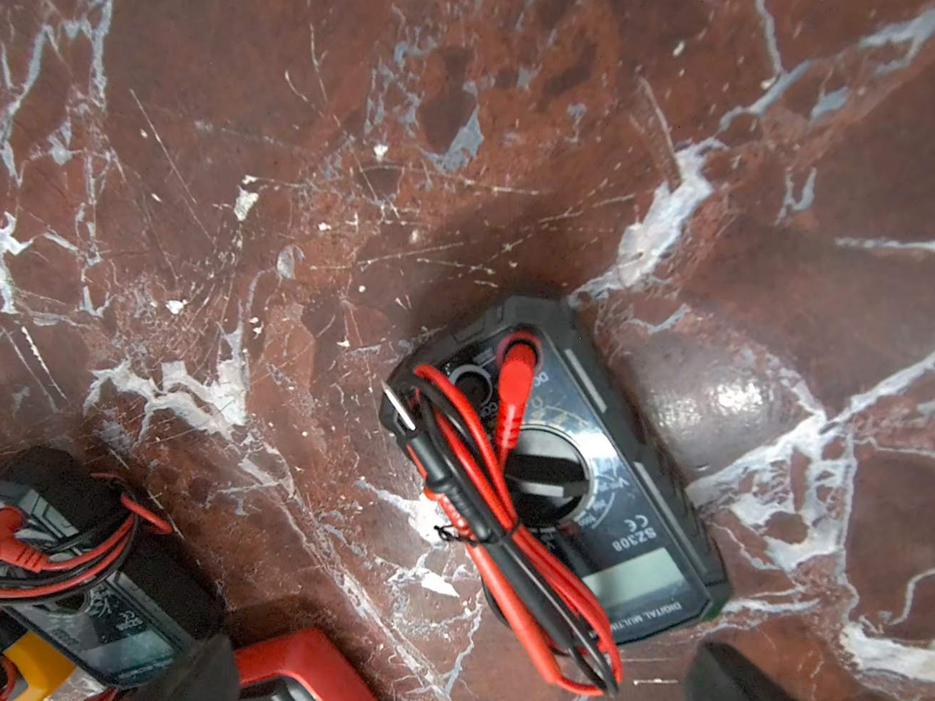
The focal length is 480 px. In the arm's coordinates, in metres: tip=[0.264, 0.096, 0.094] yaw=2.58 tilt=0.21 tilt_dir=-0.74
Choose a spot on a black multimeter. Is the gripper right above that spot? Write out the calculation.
Black multimeter: pixel (559, 483)
Where the gripper would land: (492, 522)
Gap right in the picture ≈ 0.017 m
Gap up in the picture ≈ 0.003 m
Picture right, in the arm's axes = (cos(yaw), sin(yaw)) = (cos(2.58), sin(2.58)) = (-0.846, 0.533)
Picture up, in the arm's axes = (-sin(yaw), cos(yaw)) = (-0.533, -0.846)
Move = gap right · picture right + gap up · picture up = 0.017 · (-0.846, 0.533) + 0.003 · (-0.533, -0.846) = (-0.016, 0.007) m
Target = tip + move = (0.264, 0.096) + (-0.016, 0.007) = (0.248, 0.103) m
Distance to move = √((-0.016)² + 0.007²) = 0.017 m
Lined up (within 0.02 m)? 0.017 < 0.02, so yes
